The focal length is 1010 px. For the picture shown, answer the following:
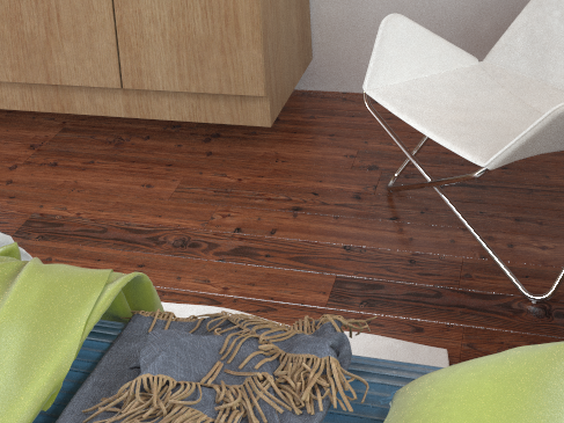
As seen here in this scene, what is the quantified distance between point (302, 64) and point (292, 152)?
36 cm

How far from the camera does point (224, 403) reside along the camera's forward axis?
1.52m

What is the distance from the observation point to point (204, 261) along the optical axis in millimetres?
2554

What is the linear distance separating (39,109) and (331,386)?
6.07 ft

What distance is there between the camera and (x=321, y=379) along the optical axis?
156 centimetres

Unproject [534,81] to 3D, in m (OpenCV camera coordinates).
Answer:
(0.66, -0.34, 2.70)

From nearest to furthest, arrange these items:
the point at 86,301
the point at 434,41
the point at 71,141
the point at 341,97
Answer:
the point at 86,301 < the point at 434,41 < the point at 71,141 < the point at 341,97

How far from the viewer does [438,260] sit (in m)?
2.52

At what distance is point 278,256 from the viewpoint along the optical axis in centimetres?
256

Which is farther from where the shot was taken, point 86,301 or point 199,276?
point 199,276

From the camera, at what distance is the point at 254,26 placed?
9.04 feet

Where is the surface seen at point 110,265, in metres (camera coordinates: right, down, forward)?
(-0.42, 0.13, 2.55)

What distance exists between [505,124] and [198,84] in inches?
34.7

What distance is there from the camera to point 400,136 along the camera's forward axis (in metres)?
3.12

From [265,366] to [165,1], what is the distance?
4.82 feet

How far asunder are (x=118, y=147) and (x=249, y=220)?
2.07ft

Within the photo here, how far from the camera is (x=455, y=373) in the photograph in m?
1.41

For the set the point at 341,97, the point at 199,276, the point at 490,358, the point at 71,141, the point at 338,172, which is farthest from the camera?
the point at 341,97

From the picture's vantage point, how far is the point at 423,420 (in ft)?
4.42

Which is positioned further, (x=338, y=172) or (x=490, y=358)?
(x=338, y=172)

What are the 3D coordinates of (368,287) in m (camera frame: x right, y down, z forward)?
(0.19, 0.16, 2.43)

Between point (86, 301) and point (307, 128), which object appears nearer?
point (86, 301)

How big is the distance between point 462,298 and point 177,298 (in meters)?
0.64
